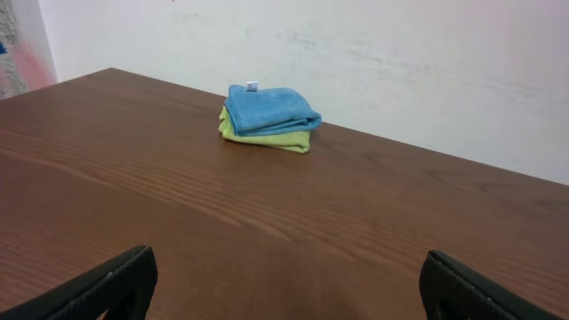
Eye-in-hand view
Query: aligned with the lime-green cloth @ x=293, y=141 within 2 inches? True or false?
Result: False
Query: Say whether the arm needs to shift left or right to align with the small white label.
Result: Left
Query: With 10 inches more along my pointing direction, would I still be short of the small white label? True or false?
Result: True
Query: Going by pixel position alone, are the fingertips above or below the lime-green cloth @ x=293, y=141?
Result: Below
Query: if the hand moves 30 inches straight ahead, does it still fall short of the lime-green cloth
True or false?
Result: False
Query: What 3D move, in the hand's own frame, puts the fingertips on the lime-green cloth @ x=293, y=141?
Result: 0.5 inches right, 4.4 inches down, 14.7 inches forward
